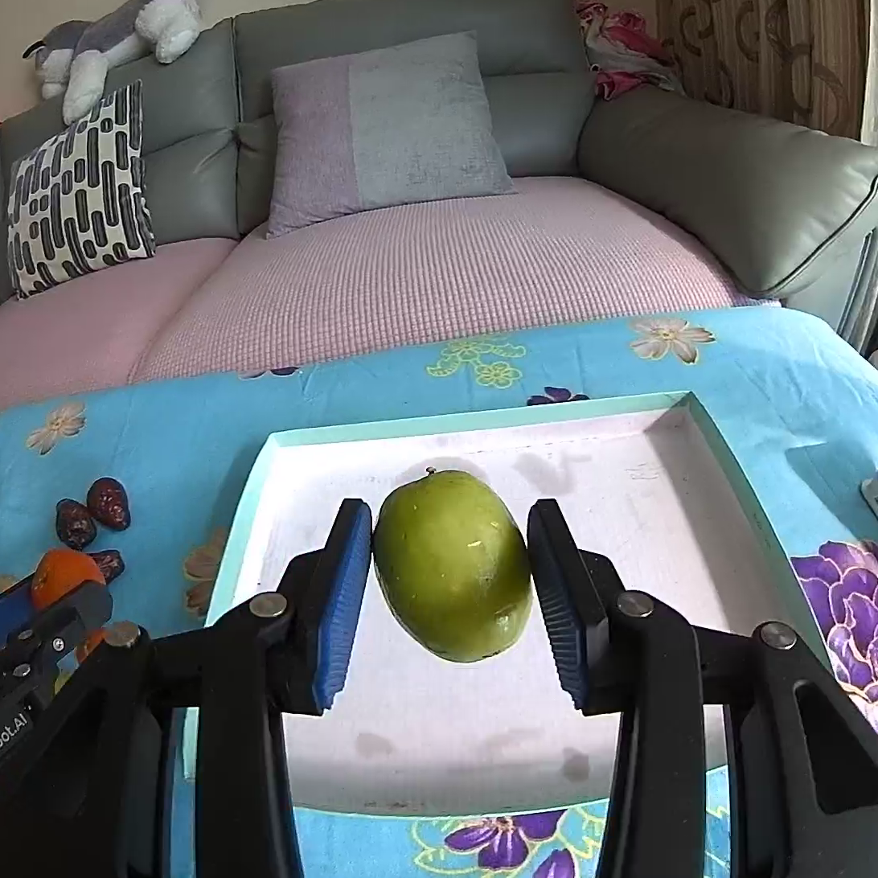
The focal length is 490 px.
(1) Width of the green fruit near (453, 571) please.
1: 6.2 centimeters
2: 3.6 centimeters
Solution: 2
(2) Please report the distance between the lens and the orange near (60, 571).
1: 6.5 centimeters
2: 3.3 centimeters
3: 12.9 centimeters
Solution: 3
